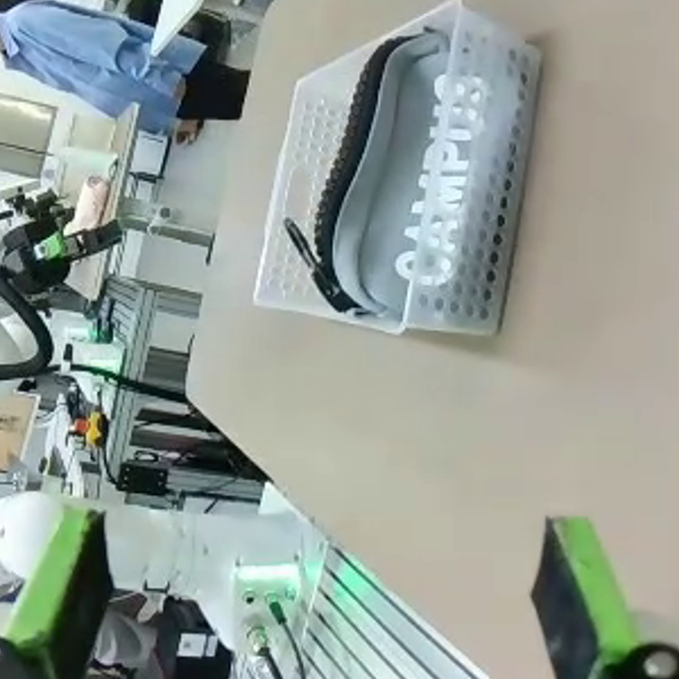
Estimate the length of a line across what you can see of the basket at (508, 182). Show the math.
Actual span: about 21.2 cm
Opposite edges: (375, 326), (424, 13)
Span in the image = sqrt((424 - 375)^2 + (326 - 13)^2) = 317 px
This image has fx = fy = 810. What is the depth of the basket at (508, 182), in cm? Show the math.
Distance from the camera = focal length * actual span / span in the image = 810 * 21.2 / 317 = 54.2 cm
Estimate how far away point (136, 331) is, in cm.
241.4
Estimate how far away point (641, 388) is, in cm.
37.9
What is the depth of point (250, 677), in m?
1.063
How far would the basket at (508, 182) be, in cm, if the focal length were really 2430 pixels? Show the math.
Distance from the camera = focal length * actual span / span in the image = 2430 * 21.2 / 317 = 162.5 cm
